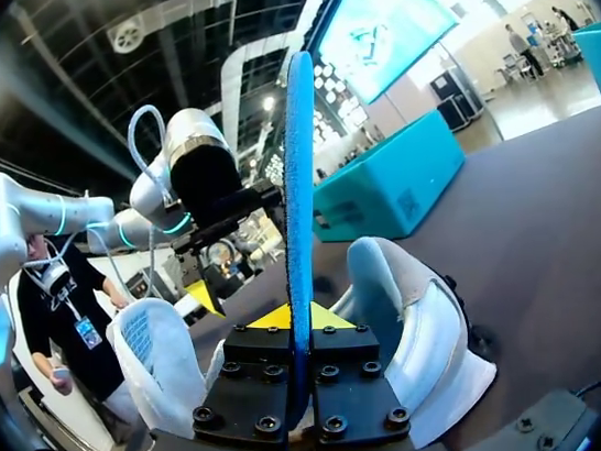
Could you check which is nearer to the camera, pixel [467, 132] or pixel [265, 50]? From the camera's viewpoint, the closer of pixel [467, 132] and pixel [265, 50] is pixel [467, 132].
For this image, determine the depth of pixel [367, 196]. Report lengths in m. Pixel [367, 196] has a depth from the camera of 0.4 meters.
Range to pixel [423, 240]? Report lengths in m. From the look of it, pixel [423, 240] is 0.3 meters from the camera.
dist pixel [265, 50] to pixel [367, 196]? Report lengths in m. The vector from pixel [265, 50] to pixel [367, 196] has a length of 5.9 meters.
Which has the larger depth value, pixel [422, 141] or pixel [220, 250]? Between pixel [422, 141] and pixel [220, 250], the more distant from the lens is pixel [220, 250].
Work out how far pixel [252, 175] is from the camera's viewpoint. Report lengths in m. The distance from the camera to pixel [252, 175] is 7.4 meters.
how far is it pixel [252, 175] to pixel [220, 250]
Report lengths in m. As the crow flies, pixel [252, 175] to pixel [220, 250] is 4.7 meters.
